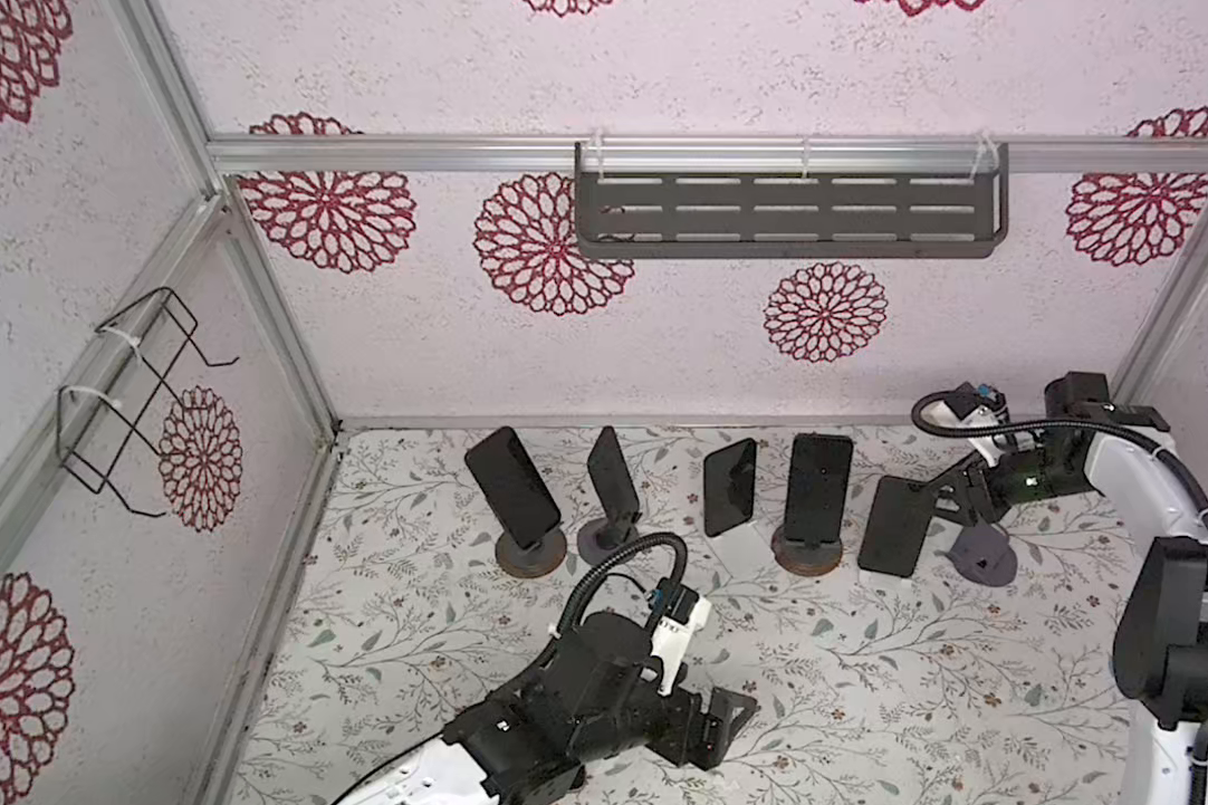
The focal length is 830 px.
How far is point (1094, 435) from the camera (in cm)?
75.5
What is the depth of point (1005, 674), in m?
0.978
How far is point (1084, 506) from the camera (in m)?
1.142
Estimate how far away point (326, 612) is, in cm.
103.3
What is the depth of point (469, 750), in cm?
56.9
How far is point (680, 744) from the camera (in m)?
0.695
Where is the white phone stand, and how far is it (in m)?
(746, 556), 1.085 m
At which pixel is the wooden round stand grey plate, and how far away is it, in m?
(806, 559), 1.081 m
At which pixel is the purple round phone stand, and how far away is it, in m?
(597, 539), 1.089 m
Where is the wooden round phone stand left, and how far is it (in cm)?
(519, 562), 106.2 cm
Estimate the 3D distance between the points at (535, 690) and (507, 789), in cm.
8.8
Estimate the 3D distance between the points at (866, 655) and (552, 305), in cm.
62.1
